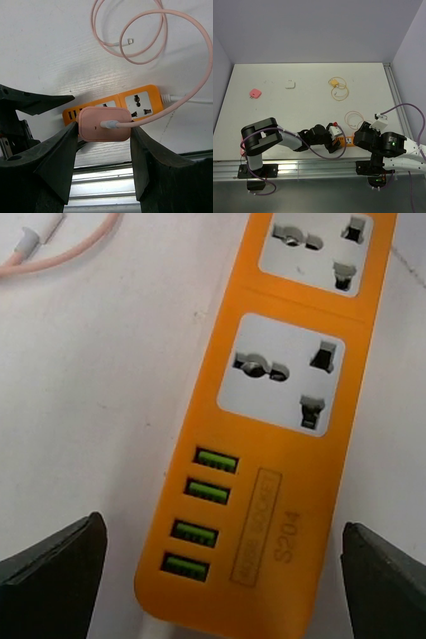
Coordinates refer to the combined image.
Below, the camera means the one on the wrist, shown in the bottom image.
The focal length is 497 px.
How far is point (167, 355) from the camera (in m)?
0.18
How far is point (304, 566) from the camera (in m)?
0.14
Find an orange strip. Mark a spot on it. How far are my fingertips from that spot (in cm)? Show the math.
Where the fingertips would meet: pixel (222, 531), depth ~ 14.9 cm
Orange strip: pixel (269, 419), depth ~ 14.6 cm
Ahead = object depth - fingertip depth = 14.6 - 14.9 = -0.3 cm
Right of the fingertips ~ 1.4 cm
Down from the fingertips ~ -3.3 cm
Total distance = sqrt(ahead**2 + right**2 + down**2) = sqrt((-0.3)**2 + 1.4**2 + (-3.3)**2) = 3.6 cm
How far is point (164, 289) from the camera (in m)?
0.19
